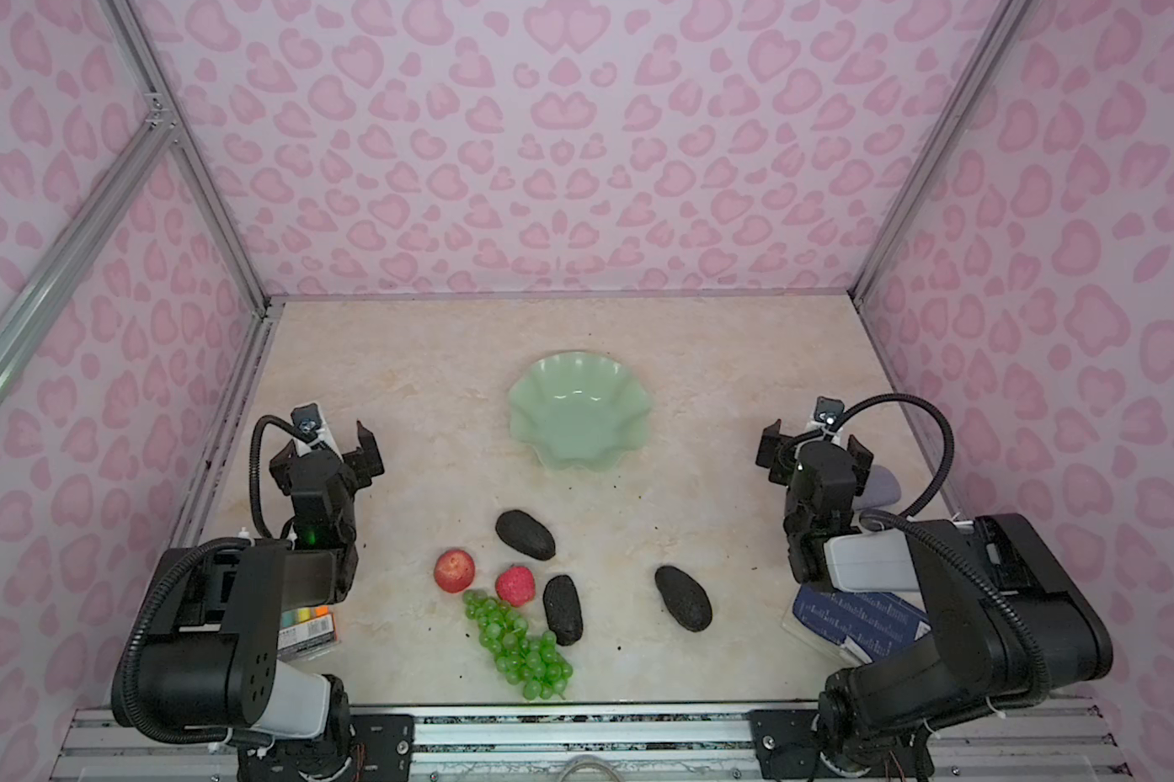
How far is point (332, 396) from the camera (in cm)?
109.4
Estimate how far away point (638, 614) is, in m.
0.85
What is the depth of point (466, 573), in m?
0.85
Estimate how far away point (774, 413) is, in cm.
105.8
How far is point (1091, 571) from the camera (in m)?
0.78
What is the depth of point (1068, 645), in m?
0.44
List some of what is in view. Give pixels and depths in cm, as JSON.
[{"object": "green fake grape bunch", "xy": [535, 664], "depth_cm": 76.0}, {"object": "pink fake strawberry", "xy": [515, 586], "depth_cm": 83.0}, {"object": "red fake apple", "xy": [454, 570], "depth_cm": 84.6}, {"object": "green wavy fruit bowl", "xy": [574, 408], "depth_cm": 105.5}, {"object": "blue card packet", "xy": [865, 625], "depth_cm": 82.1}, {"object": "small colourful box", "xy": [309, 628], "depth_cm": 82.9}]
